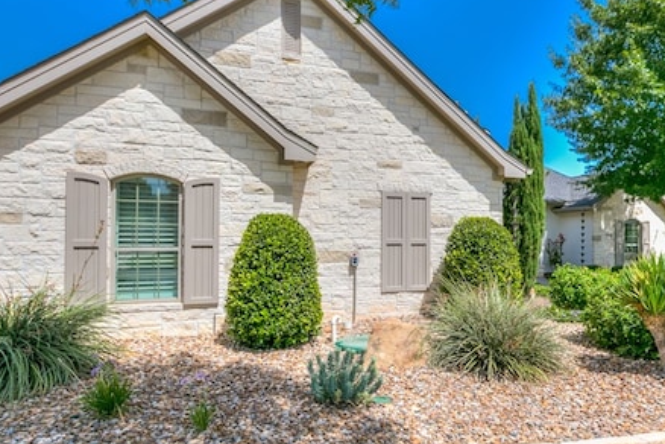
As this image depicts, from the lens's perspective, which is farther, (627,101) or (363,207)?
(627,101)

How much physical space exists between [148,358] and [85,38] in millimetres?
4785

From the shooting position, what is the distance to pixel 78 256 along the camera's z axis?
23.1 feet

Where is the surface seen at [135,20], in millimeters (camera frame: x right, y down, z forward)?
(-2957, -3071, 7198)

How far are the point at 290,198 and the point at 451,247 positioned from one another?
3656mm

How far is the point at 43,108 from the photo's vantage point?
7.12 m

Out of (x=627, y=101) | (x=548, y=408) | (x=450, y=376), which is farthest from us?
(x=627, y=101)

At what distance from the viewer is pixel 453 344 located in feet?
18.3

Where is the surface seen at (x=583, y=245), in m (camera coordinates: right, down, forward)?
(10.87, 1.02, 17.93)

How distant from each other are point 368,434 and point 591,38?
16.5m

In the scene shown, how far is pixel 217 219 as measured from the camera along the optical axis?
745 cm

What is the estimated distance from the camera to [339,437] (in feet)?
12.7

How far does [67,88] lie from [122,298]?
10.7 feet

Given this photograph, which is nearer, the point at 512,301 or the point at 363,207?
the point at 512,301

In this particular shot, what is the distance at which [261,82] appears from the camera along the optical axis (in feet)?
30.1

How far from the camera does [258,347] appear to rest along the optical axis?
22.3 feet

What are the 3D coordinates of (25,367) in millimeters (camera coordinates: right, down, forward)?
(-3154, 1511, 4965)

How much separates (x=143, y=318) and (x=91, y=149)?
8.84ft

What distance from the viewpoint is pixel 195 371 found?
222 inches

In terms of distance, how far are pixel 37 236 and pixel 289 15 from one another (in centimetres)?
605

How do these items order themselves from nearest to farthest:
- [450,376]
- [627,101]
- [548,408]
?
[548,408]
[450,376]
[627,101]

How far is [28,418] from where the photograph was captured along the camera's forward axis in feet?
14.4

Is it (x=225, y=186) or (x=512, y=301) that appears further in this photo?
(x=225, y=186)
